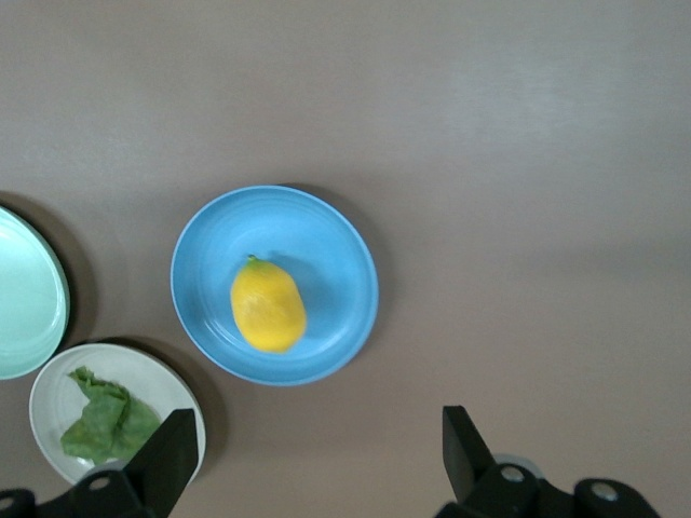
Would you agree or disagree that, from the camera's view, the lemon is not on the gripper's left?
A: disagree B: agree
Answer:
A: disagree
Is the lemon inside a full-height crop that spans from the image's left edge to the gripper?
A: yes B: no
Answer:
A: yes
